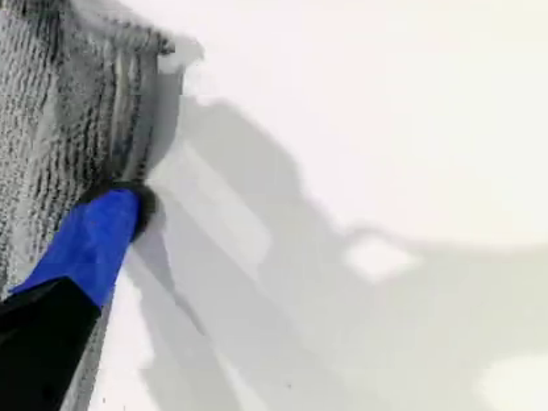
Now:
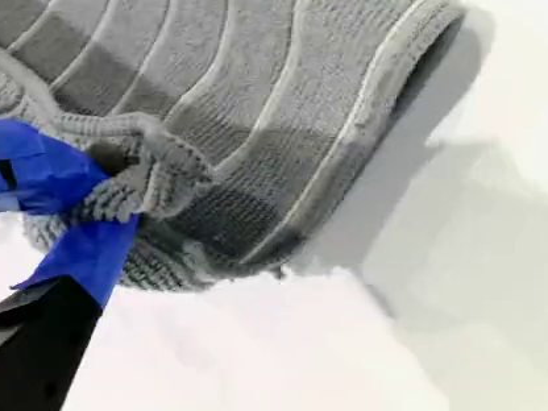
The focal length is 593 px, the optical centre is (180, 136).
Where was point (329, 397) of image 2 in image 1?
out of view
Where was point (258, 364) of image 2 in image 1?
out of view
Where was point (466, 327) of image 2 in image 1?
out of view
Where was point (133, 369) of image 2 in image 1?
out of view
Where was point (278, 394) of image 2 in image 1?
out of view
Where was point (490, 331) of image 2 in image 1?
out of view
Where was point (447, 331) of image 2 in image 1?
out of view
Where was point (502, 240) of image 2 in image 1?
out of view
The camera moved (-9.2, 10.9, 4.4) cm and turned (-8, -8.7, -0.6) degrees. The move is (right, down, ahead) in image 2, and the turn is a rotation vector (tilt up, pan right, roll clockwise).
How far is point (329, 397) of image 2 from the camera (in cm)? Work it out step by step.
Same point in image 1: out of view, so can't triangulate
Depth by eye ≈ 18.7 cm
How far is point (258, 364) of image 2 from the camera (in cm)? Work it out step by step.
Same point in image 1: out of view, so can't triangulate
Depth by eye ≈ 20.1 cm
